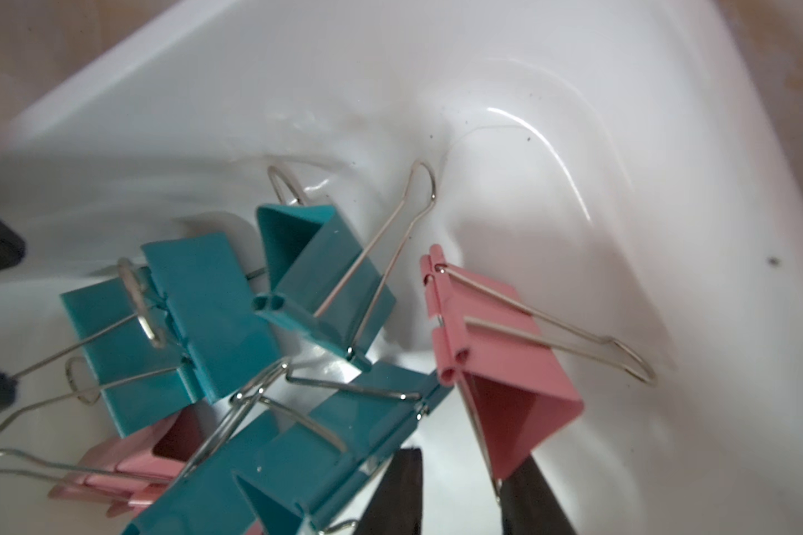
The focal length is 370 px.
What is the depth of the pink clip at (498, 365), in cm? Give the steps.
Physical span ≈ 5.6 cm
Edge pixels: (434, 245), (539, 443)
Span in pixels = √((539 - 434)² + (443 - 245)²) = 224 px
Depth = focal length × physical span / span in pixels = 370 × 5.6 / 224 = 9.2 cm
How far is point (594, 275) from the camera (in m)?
0.12
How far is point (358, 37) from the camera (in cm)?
7.9
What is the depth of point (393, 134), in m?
0.12
